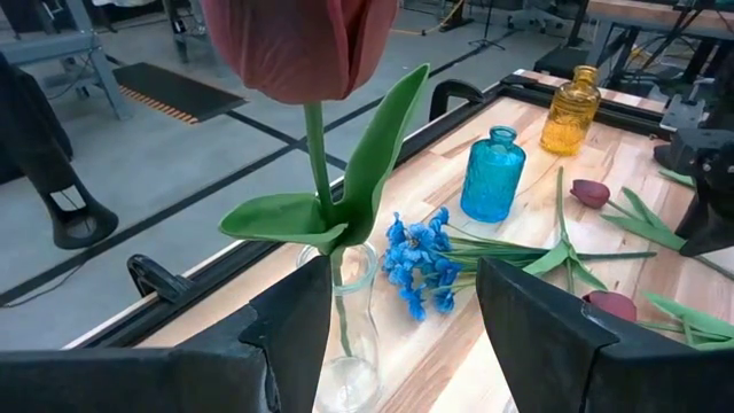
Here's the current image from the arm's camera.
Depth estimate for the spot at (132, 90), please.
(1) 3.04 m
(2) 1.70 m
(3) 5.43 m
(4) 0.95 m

(1) 3.04 m

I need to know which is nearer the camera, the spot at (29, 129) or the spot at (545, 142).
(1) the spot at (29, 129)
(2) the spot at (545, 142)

(2) the spot at (545, 142)

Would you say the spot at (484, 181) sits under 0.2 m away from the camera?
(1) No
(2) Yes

(1) No

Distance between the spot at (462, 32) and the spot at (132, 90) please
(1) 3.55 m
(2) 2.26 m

(1) 3.55 m

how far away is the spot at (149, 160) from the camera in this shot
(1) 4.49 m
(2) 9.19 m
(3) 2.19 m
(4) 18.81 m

(3) 2.19 m

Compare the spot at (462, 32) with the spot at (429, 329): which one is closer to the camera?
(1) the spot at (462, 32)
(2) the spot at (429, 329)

(2) the spot at (429, 329)

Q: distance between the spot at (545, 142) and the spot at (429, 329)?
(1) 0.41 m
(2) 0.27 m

(1) 0.41 m

